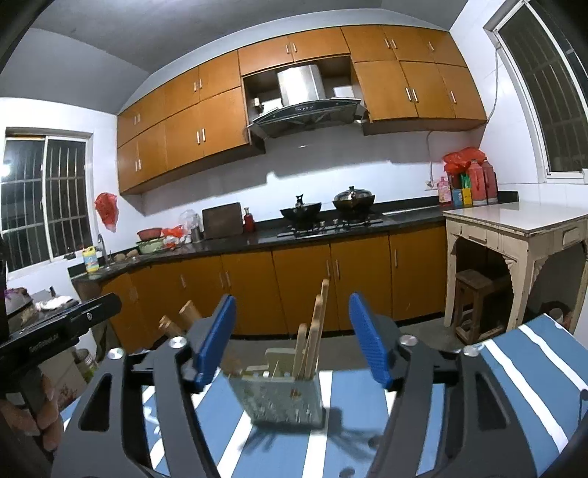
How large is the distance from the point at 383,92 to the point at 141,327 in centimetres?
264.2

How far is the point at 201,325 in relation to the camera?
100 millimetres

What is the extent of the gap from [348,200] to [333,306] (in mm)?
730

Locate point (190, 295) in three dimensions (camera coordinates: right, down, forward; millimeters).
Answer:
(-832, 458, 1664)

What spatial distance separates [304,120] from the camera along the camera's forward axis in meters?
1.57

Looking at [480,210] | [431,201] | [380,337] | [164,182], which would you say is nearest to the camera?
[380,337]

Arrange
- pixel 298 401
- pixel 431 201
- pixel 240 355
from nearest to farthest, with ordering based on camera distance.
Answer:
pixel 298 401, pixel 240 355, pixel 431 201

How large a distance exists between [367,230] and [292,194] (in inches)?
33.00

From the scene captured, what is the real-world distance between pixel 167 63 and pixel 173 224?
1.84m

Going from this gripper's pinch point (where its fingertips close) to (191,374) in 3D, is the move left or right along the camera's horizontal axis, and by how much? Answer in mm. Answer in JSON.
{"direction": "left", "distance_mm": 42}

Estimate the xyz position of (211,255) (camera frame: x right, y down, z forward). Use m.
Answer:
(-0.587, 0.122, 1.560)

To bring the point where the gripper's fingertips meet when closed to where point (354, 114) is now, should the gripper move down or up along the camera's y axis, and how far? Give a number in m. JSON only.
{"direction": "up", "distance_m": 1.010}

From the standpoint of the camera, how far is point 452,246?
113.8cm

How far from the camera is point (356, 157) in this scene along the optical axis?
1.81m

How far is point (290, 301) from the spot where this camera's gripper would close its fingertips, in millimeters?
1441

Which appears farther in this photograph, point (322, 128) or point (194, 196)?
point (194, 196)

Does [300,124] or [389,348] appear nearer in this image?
[389,348]

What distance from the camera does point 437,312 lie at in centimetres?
135.0

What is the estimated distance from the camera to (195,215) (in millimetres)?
2121

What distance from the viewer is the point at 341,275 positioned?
1.42 metres

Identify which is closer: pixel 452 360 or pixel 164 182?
pixel 452 360

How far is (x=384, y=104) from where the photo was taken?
1.35m

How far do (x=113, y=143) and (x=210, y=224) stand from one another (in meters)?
1.58

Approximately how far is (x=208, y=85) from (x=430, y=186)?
2145 millimetres

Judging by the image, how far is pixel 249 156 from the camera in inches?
77.11

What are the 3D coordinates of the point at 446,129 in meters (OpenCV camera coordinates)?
(1.398, -0.998, 1.548)

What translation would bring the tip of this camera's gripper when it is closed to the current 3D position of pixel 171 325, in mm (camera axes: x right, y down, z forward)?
(-139, 61, 87)
